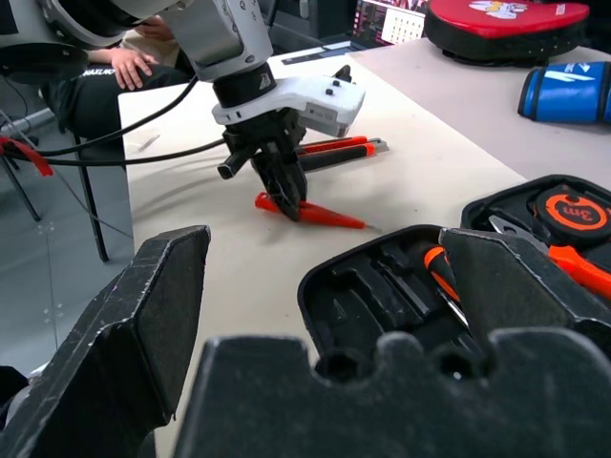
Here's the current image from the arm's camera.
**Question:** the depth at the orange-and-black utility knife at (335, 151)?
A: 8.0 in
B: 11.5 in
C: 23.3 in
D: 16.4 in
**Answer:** D

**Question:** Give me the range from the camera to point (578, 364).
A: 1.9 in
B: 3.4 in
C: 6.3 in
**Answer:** A

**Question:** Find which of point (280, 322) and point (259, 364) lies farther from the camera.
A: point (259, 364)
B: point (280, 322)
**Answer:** B

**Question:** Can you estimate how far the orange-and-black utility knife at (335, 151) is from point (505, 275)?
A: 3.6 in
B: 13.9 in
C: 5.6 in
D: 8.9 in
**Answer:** B

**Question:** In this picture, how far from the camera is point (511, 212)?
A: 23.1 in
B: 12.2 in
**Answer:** B

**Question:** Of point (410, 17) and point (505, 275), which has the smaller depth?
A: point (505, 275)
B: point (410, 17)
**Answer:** A

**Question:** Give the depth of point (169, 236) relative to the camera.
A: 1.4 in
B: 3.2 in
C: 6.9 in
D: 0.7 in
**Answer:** B

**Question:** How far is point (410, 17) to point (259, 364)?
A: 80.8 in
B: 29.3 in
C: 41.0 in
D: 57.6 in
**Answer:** C

